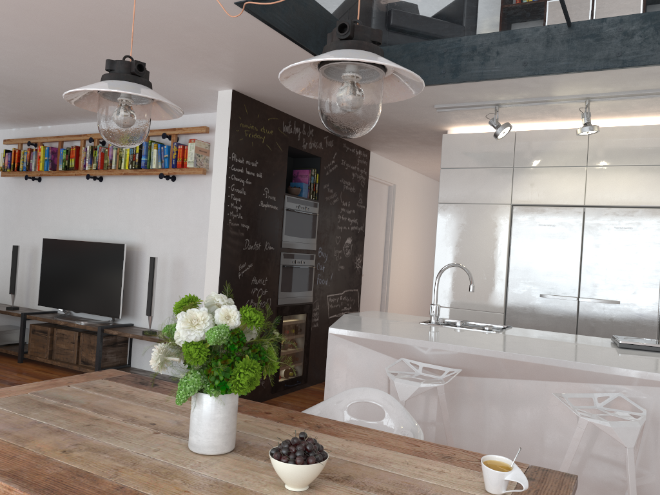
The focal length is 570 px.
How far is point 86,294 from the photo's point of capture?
5.58 meters

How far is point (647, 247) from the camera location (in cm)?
429

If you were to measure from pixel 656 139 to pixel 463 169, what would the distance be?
147cm

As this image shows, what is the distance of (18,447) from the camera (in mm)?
1525

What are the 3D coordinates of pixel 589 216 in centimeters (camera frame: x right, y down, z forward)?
(204, -25, 450)

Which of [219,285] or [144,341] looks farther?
[144,341]

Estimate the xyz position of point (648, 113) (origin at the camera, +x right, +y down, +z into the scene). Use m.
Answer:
(2.37, -0.99, 4.25)

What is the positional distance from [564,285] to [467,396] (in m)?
1.93

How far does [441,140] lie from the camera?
569cm

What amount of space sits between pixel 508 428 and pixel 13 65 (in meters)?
4.08

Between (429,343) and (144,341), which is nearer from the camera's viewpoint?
(429,343)

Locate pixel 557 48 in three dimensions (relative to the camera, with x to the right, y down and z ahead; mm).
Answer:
(1389, -1220, 3494)

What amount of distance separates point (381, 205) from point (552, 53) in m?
3.70

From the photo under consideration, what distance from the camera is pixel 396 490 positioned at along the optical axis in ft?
4.64

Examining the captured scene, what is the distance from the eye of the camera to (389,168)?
7.00 meters

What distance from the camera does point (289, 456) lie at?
1350 mm

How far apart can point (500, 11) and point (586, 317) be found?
244 centimetres

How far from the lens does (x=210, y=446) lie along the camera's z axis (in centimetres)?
156

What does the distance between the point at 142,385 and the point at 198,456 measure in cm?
82

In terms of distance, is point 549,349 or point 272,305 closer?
point 549,349

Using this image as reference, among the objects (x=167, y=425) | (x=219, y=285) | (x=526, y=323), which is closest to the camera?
(x=167, y=425)

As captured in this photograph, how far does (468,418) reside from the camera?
10.1 feet

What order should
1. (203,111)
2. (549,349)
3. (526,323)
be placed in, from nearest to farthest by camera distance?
(549,349) < (526,323) < (203,111)
